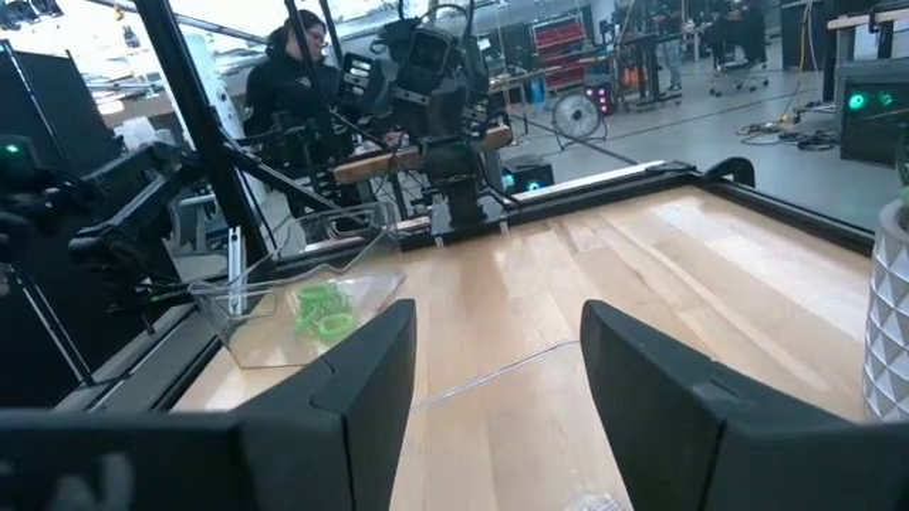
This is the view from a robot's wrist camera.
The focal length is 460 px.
is the plant pot seen at <885, 378> left of the jaws
(Y/N) -> N
Distance the end effector must still advance to draw level with the plant pot seen at <885, 378> in mm? -> 119 mm
